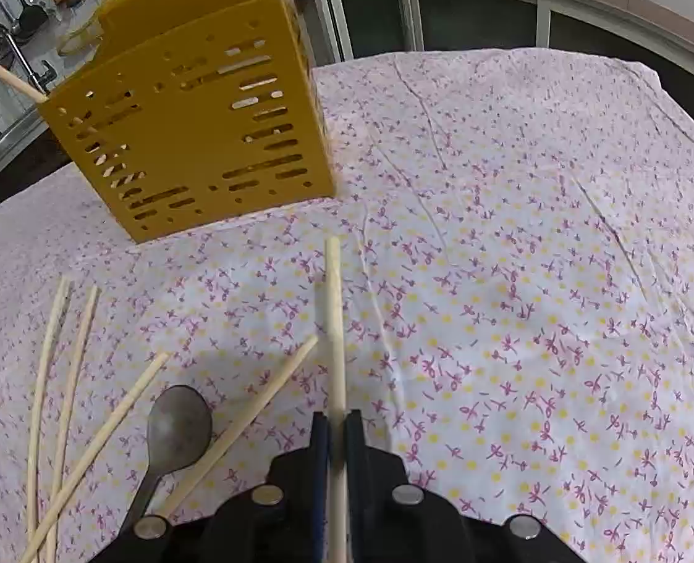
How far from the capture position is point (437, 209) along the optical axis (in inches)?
8.16

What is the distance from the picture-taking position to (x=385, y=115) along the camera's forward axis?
275 mm

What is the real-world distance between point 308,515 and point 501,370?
0.364ft

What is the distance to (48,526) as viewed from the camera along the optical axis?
0.13m

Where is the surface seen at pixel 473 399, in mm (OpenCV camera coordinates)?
(53, 48, 145)

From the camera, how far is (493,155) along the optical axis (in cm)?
22.8

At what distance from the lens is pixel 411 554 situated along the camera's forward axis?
5.8 centimetres

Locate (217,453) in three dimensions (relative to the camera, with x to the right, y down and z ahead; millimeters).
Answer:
(-57, 75, 148)

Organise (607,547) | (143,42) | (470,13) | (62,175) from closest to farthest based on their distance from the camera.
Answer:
(607,547) → (143,42) → (62,175) → (470,13)

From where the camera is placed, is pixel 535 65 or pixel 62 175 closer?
pixel 535 65

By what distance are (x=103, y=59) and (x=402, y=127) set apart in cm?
22.4

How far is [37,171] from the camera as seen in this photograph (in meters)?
0.73

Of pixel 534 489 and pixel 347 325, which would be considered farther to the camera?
pixel 347 325

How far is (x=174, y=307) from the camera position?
0.662ft

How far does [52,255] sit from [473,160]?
34.5 cm

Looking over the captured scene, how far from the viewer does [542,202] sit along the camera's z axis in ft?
0.65

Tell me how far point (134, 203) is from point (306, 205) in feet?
0.38
